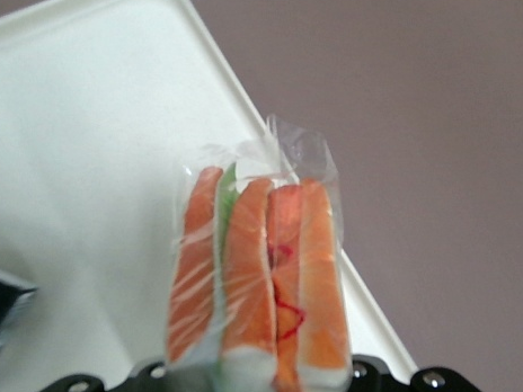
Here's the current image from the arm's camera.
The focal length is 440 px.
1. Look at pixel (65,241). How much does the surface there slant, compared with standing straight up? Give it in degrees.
90°.
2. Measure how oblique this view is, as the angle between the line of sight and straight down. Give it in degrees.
12°.
